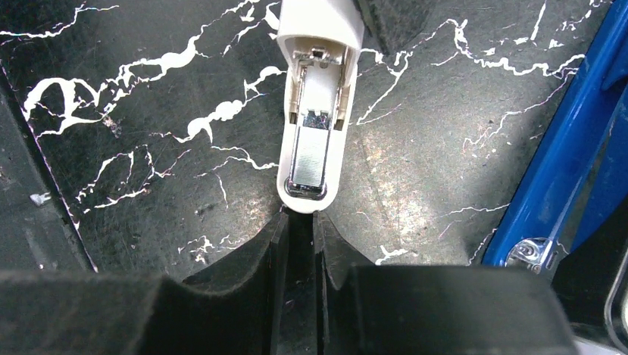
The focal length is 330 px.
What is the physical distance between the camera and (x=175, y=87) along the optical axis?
0.154m

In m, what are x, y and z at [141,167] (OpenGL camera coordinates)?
(-0.082, 0.005, -0.155)

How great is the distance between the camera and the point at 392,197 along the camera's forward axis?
152mm

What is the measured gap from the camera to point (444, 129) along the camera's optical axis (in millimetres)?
151

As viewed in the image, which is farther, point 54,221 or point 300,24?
point 54,221

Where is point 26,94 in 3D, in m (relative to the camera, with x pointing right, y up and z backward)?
(-0.137, 0.039, -0.156)

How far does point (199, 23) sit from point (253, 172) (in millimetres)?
74

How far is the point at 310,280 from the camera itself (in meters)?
0.153

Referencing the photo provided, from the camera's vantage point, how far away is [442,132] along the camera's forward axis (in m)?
0.151

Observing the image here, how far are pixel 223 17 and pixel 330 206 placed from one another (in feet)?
0.331

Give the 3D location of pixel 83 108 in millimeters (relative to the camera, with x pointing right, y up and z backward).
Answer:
(-109, 33, -155)

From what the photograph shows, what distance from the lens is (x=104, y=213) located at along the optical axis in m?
0.156

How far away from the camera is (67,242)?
0.158 meters

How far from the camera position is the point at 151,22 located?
0.505 feet

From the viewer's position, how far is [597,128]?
13.8 cm

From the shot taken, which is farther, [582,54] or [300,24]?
[582,54]

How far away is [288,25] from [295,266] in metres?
0.105

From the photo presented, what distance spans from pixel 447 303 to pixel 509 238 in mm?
134

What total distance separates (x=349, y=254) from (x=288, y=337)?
84 millimetres

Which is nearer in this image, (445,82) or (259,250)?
(259,250)

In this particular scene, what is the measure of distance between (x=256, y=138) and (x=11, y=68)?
0.400ft
